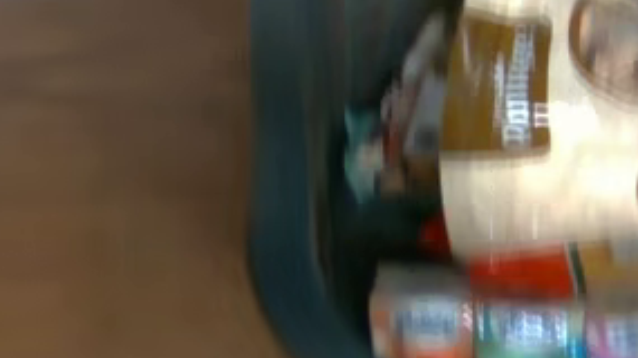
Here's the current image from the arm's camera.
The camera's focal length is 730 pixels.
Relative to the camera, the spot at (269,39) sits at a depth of 261 millimetres.
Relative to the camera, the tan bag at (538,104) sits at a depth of 398 millimetres.
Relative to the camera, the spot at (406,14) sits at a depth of 476 millimetres.
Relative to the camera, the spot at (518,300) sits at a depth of 384 millimetres.
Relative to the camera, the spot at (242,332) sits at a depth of 487 millimetres.
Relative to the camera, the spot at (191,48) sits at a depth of 586 millimetres.
